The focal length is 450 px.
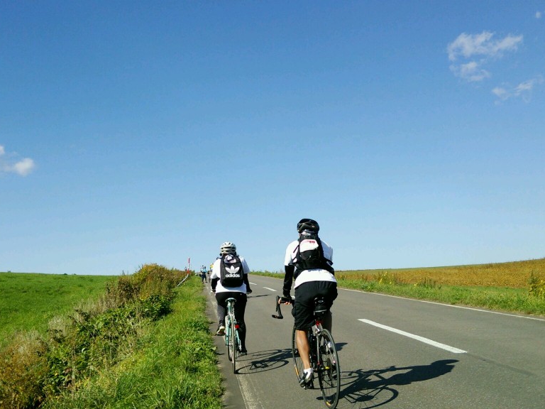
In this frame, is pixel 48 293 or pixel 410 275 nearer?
pixel 48 293

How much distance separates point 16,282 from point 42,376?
111 feet

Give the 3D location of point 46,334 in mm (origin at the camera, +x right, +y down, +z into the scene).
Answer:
(-7974, 4602, 15380)

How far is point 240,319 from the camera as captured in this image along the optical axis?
781 cm

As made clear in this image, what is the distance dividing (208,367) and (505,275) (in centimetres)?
4639

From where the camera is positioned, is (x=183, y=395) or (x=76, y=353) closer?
(x=183, y=395)

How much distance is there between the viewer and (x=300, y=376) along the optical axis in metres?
5.87

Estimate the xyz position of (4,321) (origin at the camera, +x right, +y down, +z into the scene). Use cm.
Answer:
(-1419, 620, 2299)

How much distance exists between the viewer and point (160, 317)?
15.3m

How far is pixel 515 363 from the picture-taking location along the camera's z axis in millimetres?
6561

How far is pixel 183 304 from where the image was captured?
18.1m

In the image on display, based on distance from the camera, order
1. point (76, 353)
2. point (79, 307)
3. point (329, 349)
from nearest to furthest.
point (329, 349)
point (76, 353)
point (79, 307)

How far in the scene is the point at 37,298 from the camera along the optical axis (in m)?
31.1

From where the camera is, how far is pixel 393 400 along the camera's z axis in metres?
5.18

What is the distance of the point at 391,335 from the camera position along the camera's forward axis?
966 centimetres

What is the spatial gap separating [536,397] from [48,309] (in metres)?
27.0

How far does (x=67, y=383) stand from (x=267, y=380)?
5603mm

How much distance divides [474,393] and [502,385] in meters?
0.53

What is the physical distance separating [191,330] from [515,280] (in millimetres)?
38643

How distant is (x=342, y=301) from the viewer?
18407 mm

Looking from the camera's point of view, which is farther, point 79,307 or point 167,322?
point 79,307

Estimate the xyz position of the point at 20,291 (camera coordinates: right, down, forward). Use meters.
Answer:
(-19.46, 6.72, 33.53)

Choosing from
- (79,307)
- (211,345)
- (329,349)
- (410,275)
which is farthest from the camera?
(410,275)
